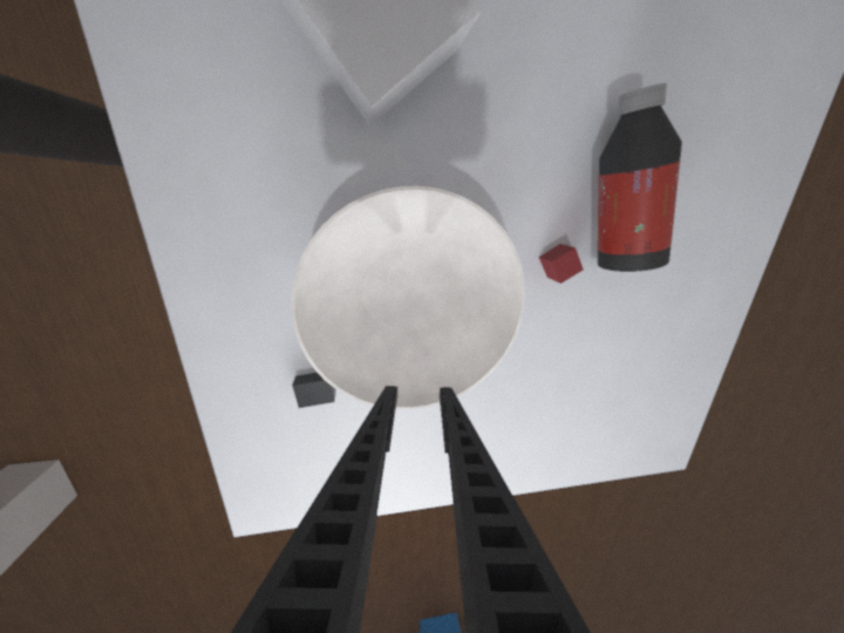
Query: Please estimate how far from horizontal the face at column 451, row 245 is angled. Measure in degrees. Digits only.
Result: 42
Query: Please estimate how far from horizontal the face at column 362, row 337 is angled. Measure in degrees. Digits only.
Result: 41
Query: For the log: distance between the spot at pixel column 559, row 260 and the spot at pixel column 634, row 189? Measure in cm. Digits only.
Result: 7.3
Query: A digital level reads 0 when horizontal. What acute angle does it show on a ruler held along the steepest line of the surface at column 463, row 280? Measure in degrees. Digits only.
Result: 40
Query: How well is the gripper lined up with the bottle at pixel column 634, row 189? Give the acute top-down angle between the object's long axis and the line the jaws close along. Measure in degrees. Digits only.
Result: 77
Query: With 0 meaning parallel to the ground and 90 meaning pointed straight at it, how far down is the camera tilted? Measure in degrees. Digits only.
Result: 67
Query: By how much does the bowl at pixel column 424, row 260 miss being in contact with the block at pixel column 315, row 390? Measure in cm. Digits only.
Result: 3.4
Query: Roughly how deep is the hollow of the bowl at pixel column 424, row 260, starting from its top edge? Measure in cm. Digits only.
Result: 5.5
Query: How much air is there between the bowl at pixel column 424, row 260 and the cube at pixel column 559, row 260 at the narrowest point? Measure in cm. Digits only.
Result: 5.1
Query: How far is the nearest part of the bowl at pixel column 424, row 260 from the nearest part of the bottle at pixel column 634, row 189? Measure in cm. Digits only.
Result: 9.3
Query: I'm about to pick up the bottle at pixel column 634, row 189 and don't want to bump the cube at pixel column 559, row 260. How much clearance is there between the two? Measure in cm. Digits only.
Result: 1.7
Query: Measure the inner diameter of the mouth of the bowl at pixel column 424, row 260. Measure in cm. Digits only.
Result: 17.0
